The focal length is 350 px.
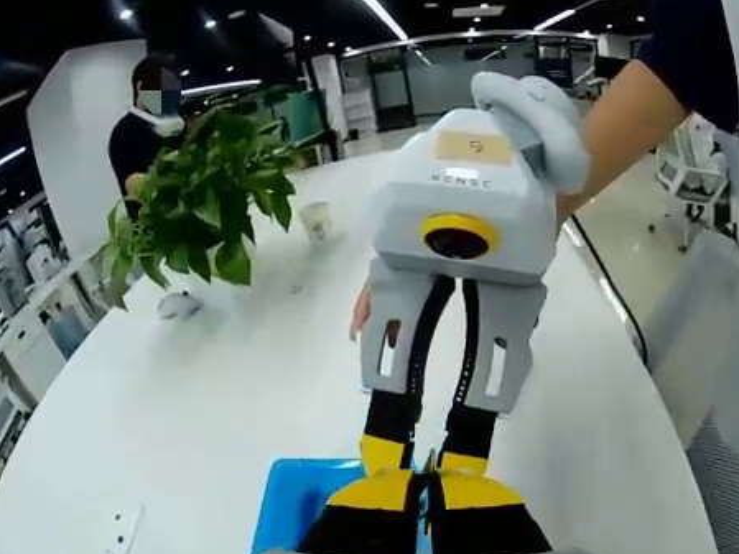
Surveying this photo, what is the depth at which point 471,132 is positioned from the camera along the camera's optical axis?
0.111 metres

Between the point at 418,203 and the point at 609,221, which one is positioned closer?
the point at 418,203

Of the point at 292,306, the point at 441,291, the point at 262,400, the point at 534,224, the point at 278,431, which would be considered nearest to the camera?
the point at 534,224

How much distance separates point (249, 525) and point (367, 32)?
20.637ft

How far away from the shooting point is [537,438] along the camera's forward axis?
25.9 cm

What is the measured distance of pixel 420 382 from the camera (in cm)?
15.4

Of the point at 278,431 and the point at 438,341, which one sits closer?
the point at 278,431

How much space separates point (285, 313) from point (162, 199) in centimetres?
27.8

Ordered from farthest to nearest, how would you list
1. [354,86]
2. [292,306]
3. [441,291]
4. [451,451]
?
[354,86] → [292,306] → [441,291] → [451,451]

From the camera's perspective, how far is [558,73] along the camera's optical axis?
167.89 inches

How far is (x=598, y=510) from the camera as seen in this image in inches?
7.07

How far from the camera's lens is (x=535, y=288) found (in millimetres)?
146

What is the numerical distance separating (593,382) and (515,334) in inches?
9.09

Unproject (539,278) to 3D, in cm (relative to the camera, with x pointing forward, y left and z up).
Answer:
(13.7, -7.3, 0.0)

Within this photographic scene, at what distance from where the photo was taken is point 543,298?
0.144m

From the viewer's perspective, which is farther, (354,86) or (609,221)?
(354,86)

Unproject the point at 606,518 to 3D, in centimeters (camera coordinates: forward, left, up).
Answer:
(17.1, -17.8, -18.5)

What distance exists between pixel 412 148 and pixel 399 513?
0.112 meters

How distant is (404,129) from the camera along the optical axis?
19.432 ft

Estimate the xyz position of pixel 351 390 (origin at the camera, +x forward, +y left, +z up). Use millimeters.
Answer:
(374, 22, -126)

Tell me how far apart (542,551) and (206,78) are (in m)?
6.075

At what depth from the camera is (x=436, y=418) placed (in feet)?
1.023

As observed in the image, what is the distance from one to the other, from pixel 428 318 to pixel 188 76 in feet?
19.153
